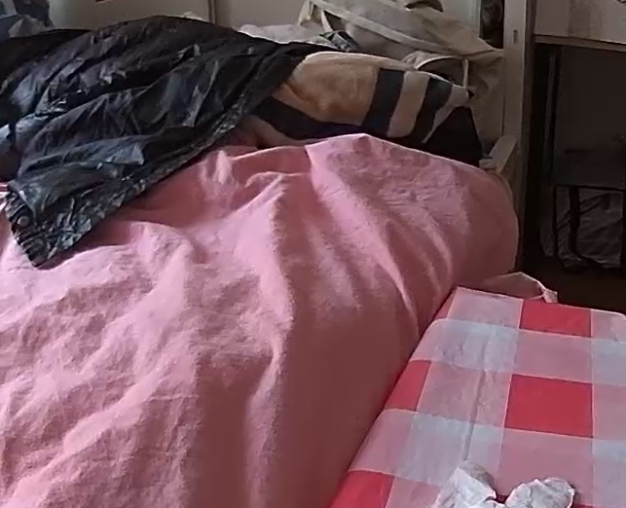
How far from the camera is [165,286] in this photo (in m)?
0.437

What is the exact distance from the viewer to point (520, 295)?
539 mm

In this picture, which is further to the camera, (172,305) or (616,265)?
(616,265)

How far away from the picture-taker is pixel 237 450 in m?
0.307

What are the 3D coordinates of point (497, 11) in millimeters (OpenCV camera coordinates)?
(303, -456, 1006)

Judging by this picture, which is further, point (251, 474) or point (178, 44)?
point (178, 44)

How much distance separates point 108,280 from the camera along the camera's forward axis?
17.97 inches

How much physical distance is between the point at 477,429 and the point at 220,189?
33.7cm

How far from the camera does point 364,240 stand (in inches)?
20.06

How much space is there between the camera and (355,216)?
20.81 inches

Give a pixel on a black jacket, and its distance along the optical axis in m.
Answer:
(103, 111), 0.711 m

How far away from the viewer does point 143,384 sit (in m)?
0.335

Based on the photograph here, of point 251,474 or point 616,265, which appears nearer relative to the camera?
point 251,474

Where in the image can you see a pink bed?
(6,415)

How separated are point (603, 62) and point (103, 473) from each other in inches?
61.26

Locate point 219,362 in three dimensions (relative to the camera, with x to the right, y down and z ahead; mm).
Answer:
(-57, 61, 351)

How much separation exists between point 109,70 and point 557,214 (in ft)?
3.334

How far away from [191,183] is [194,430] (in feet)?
1.020

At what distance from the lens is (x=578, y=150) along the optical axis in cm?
149.4
